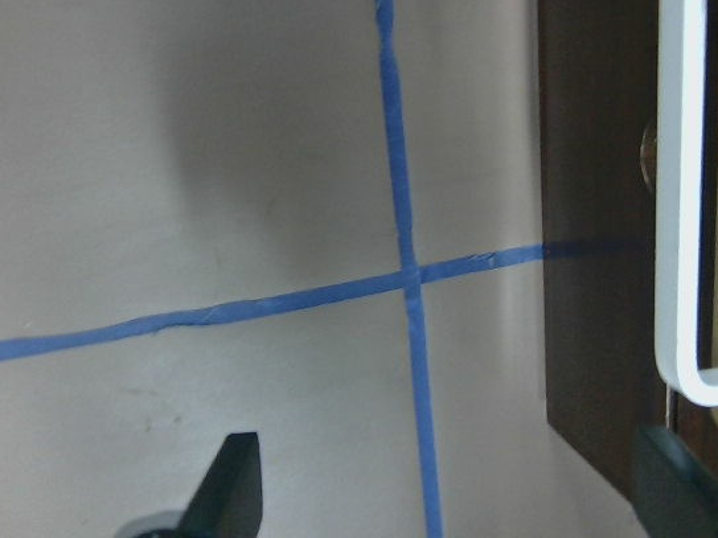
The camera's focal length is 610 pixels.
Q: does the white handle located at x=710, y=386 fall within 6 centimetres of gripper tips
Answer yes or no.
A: No.
